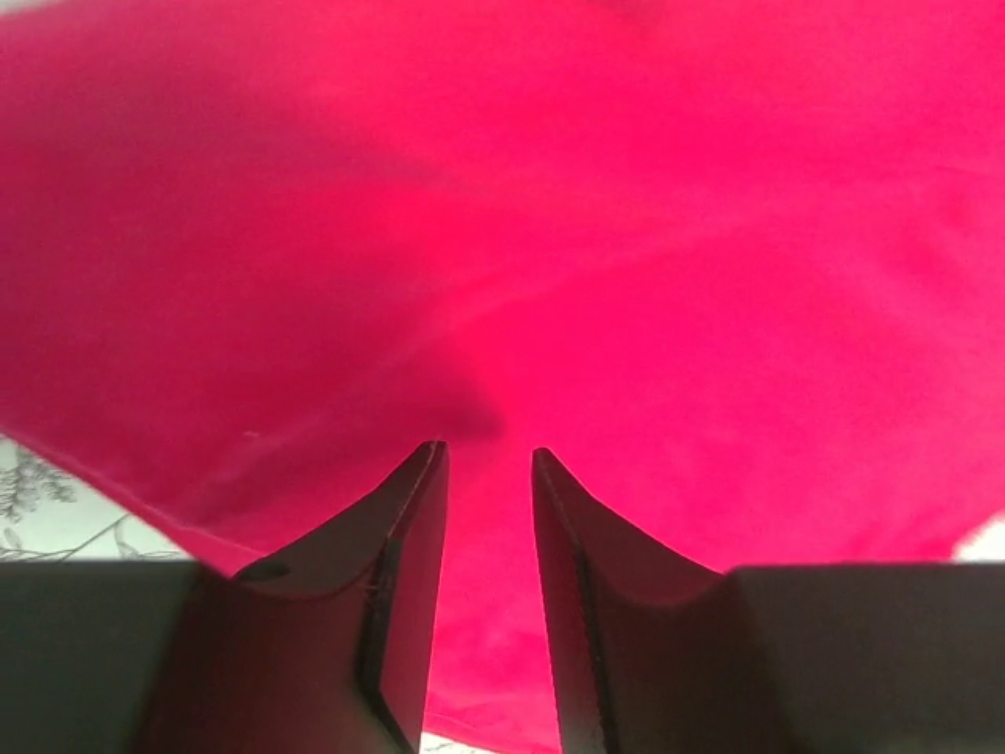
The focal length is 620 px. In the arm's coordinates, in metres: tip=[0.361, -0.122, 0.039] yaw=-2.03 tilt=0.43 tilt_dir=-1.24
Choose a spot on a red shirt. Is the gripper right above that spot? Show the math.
Red shirt: pixel (628, 236)
Where the gripper would land: (461, 409)
Offset right in the image ≈ 0.043 m
Offset up in the image ≈ 0.045 m
Image right, in the arm's axes = (cos(yaw), sin(yaw)) = (cos(-2.03), sin(-2.03)) = (-0.443, -0.896)
Image up, in the arm's axes = (-sin(yaw), cos(yaw)) = (0.896, -0.443)
Move = offset right * image right + offset up * image up = 0.043 * (-0.443, -0.896) + 0.045 * (0.896, -0.443) = (0.021, -0.058) m
Target = tip + move = (0.361, -0.122) + (0.021, -0.058) = (0.382, -0.180) m
Distance to move = sqrt(0.021^2 + (-0.058)^2) = 0.062 m
Lined up (within 0.02 m)? 0.062 >= 0.02, so no
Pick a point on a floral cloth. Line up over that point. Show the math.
Floral cloth: pixel (47, 503)
Where the gripper would land: (461, 409)
Offset right in the image ≈ -0.103 m
Offset up in the image ≈ -0.010 m
Image right, in the arm's axes = (cos(yaw), sin(yaw)) = (cos(-2.03), sin(-2.03)) = (-0.443, -0.896)
Image up, in the arm's axes = (-sin(yaw), cos(yaw)) = (0.896, -0.443)
Move = offset right * image right + offset up * image up = -0.103 * (-0.443, -0.896) + (-0.010) * (0.896, -0.443) = (0.037, 0.097) m
Target = tip + move = (0.361, -0.122) + (0.037, 0.097) = (0.398, -0.025) m
Distance to move = sqrt(0.037^2 + 0.097^2) = 0.104 m
Already lined up (within 0.02 m)? 0.104 >= 0.02, so no
